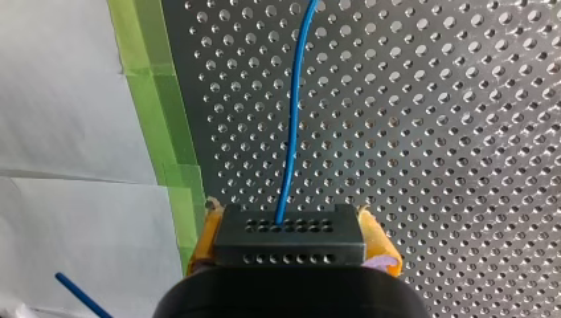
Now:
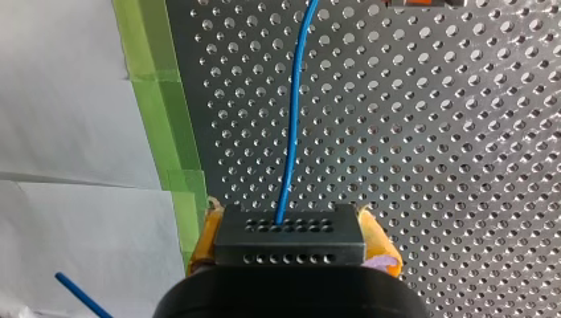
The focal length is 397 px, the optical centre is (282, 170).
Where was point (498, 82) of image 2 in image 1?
[496, 75]
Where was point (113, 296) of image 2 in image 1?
[109, 292]
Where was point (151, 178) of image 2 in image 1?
[147, 173]
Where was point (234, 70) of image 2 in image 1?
[230, 64]
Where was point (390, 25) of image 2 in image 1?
[388, 17]
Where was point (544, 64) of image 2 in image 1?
[542, 56]
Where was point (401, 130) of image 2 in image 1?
[398, 123]
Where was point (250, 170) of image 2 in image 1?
[247, 164]
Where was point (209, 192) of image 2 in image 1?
[206, 187]
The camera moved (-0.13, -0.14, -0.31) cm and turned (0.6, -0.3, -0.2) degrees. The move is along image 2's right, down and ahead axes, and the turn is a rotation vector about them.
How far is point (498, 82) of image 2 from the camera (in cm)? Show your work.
In image 1: (496, 75)
Lens distortion: small
Corrected for the turn = (496, 75) rotated by (-0.6, 0.3, 0.2) degrees = (498, 80)
Disparity in y = 80 - 82 = -2 px, too small to triangulate
Depth by eye ≈ 32.6 cm
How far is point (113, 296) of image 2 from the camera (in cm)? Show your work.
In image 1: (109, 292)
Lens distortion: small
Corrected for the turn = (109, 292) rotated by (-0.6, 0.3, 0.2) degrees = (110, 296)
Disparity in x = 110 - 113 = -3 px, too small to triangulate
Depth by eye ≈ 54.1 cm
